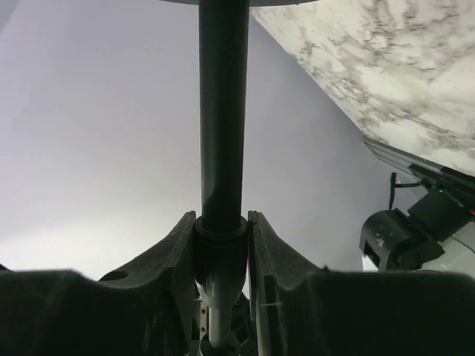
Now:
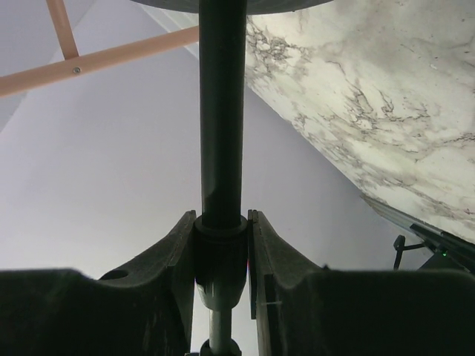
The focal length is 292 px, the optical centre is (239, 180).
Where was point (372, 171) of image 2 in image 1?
[378, 105]
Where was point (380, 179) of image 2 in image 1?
[385, 114]
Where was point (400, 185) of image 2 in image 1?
[406, 116]
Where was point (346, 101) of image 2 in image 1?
[362, 14]
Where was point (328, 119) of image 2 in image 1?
[338, 42]
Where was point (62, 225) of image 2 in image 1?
[59, 161]
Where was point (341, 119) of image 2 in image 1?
[353, 39]
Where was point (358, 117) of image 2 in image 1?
[373, 33]
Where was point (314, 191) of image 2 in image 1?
[314, 133]
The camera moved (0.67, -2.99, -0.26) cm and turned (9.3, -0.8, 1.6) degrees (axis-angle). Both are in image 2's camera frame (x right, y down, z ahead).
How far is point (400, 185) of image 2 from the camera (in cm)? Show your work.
Match in image 1: (406, 116)
Lens distortion: small
Corrected for the turn = (406, 116) rotated by (-9.3, 0.8, -1.6) degrees = (406, 159)
Disparity in y = 159 − 185 = -26 px
Pixels from centre = 159 − 180 = -21 px
Depth = (focal length × move down − pixels from centre × move ahead) ÷ disparity = (292 × (-2.99) − (-21) × (-0.26)) ÷ (-26) = (-873.08 − 5.46) ÷ (-26) = -878.54 ÷ (-26) = 33.8 cm
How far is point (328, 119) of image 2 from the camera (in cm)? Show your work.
Match in image 1: (338, 42)
Lens distortion: small
Corrected for the turn = (338, 42) rotated by (-9.3, 0.8, -1.6) degrees = (333, 93)
Disparity in y = 93 − 119 = -26 px
Pixels from centre = 93 − 180 = -87 px
Depth = (focal length × move down − pixels from centre × move ahead) ÷ disparity = (292 × (-2.99) − (-87) × (-0.26)) ÷ (-26) = (-873.08 − 22.62) ÷ (-26) = -895.7 ÷ (-26) = 34.5 cm
